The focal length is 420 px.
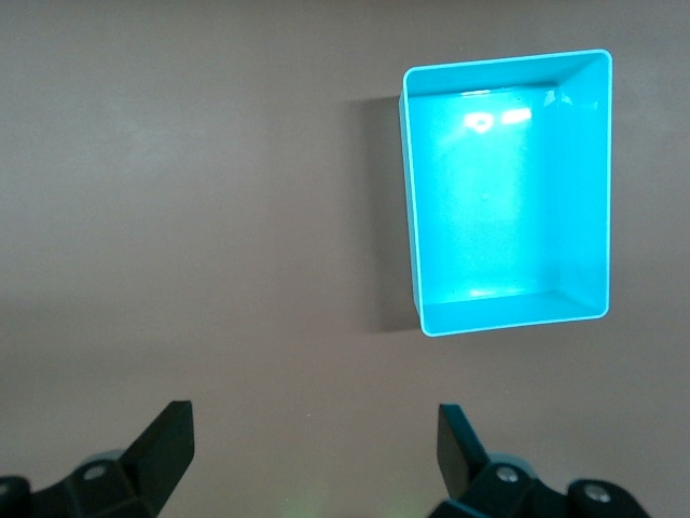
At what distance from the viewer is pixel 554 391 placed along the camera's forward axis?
0.653 m

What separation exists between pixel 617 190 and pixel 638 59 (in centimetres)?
17.8

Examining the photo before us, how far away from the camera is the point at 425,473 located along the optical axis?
671 mm

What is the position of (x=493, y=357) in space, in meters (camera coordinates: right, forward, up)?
(0.224, 0.641, -0.149)

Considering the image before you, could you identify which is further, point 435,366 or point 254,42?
point 435,366

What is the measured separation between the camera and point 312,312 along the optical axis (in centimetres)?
62.0

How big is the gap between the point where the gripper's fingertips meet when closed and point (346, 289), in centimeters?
45.3

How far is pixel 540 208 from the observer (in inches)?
23.77

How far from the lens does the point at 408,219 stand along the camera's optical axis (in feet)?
1.958

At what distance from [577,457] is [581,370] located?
0.150m

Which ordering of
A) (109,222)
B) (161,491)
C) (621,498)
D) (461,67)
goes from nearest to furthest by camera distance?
(621,498)
(161,491)
(461,67)
(109,222)

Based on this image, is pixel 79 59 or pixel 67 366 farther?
pixel 67 366

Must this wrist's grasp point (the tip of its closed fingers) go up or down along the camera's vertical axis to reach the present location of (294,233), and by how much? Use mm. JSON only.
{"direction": "up", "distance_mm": 98}

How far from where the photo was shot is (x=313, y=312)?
2.035 ft

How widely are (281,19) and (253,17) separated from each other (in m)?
0.037

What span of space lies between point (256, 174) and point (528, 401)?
1.782 feet

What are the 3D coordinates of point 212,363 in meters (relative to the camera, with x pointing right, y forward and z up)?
(-0.204, 0.629, -0.155)

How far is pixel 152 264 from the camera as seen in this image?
1.972 feet

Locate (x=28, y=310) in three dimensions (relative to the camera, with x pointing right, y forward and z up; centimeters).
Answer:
(-46.9, 60.7, -7.3)

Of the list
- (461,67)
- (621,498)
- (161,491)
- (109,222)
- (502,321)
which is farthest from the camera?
(109,222)

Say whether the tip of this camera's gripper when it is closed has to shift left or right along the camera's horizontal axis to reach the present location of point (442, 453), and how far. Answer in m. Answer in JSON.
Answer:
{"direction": "right", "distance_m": 0.043}

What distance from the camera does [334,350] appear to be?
2.071ft

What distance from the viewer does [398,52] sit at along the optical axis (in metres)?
0.561

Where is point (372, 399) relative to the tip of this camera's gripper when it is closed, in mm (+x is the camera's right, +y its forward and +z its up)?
(49, 483, -156)

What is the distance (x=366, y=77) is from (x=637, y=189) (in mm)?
425

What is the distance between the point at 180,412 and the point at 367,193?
0.484 metres

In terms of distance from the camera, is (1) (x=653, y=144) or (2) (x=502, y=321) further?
(1) (x=653, y=144)
